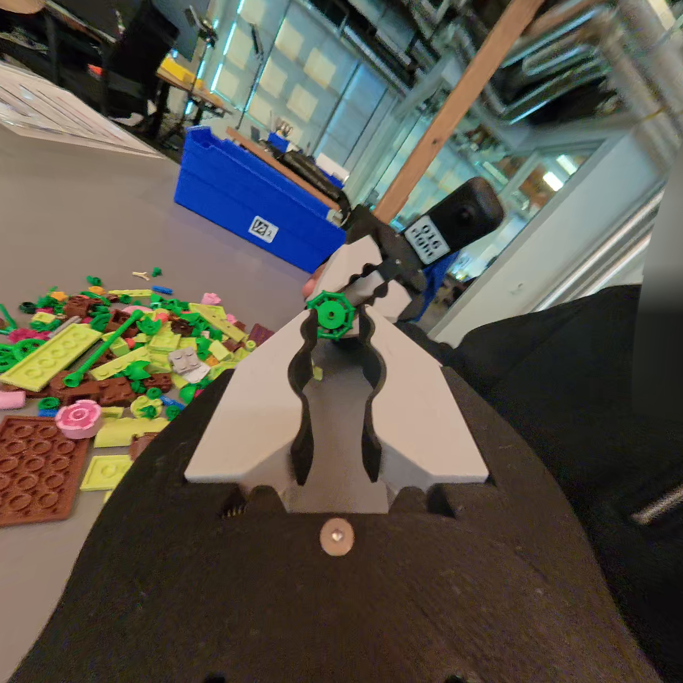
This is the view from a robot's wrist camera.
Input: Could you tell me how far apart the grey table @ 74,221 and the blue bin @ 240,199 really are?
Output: 232mm
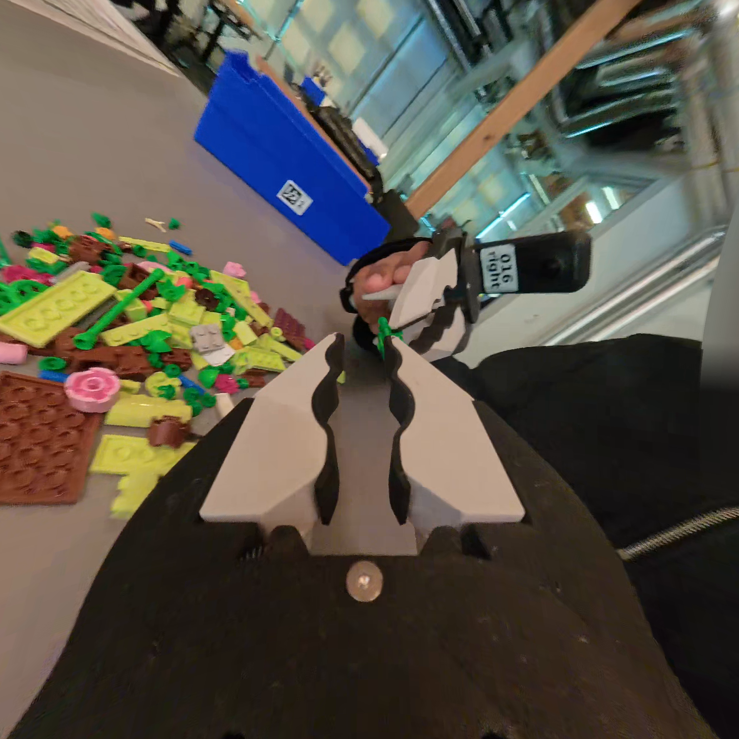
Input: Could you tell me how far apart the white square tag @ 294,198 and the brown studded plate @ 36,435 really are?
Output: 438mm
